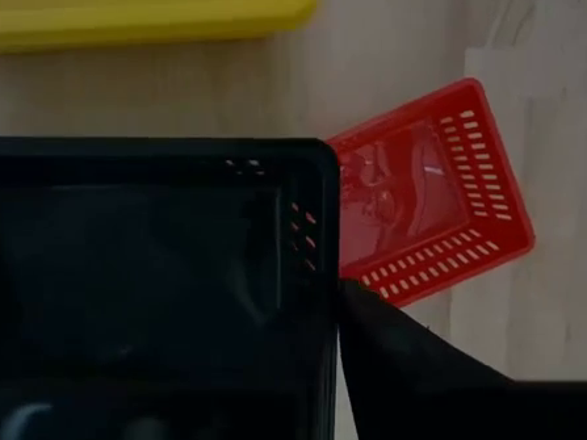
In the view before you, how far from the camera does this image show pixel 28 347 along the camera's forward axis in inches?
6.49

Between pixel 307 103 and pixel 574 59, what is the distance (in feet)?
0.623

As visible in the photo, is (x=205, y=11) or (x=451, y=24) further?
(x=451, y=24)

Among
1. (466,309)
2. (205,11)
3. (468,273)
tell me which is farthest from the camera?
(466,309)

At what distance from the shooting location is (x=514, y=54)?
11.62 inches

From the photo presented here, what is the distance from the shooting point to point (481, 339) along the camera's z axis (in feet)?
1.081

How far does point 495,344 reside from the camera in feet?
1.084

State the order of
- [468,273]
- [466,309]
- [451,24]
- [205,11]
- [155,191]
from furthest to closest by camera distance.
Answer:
[466,309], [451,24], [468,273], [155,191], [205,11]

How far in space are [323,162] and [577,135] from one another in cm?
28.5

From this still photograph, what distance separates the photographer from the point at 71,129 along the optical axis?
0.305 m

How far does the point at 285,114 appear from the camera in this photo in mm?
303

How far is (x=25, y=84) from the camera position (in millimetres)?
300

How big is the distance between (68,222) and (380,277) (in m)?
0.209

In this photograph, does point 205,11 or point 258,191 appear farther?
point 258,191

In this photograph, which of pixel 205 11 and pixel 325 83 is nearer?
pixel 205 11

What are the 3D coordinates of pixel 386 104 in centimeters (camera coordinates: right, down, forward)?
(6.6, -8.2, 30.1)

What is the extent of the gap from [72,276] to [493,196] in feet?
0.804

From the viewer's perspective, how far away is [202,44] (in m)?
0.295

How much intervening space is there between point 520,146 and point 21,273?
31.3cm

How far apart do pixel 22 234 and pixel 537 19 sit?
33.4 centimetres

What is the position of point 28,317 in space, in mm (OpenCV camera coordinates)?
(-102, 37, 163)

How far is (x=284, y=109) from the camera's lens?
0.991ft

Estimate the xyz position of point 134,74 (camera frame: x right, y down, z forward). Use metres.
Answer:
(-0.111, -0.102, 0.299)
